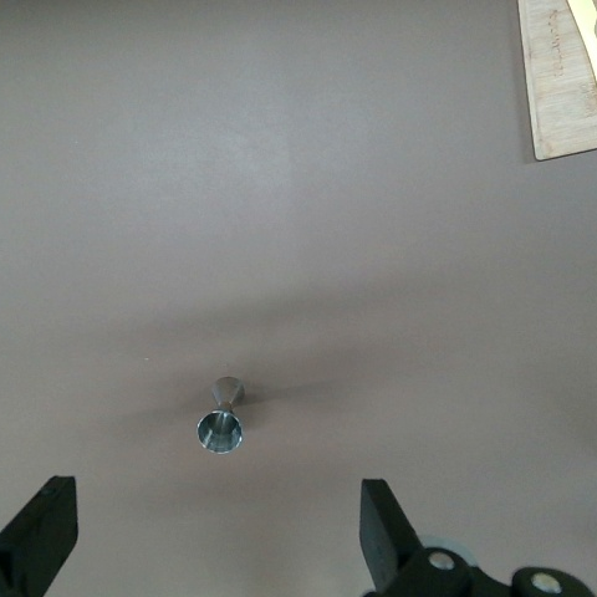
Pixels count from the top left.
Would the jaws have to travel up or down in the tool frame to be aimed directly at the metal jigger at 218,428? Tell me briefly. Shift down.
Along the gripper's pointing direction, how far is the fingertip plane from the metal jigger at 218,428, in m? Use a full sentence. The gripper's remaining advance to be level with the metal jigger at 218,428 is 0.339 m.
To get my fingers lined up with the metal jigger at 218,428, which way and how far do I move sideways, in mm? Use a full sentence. The left-right offset of the metal jigger at 218,428 with respect to the end effector is 26 mm left.
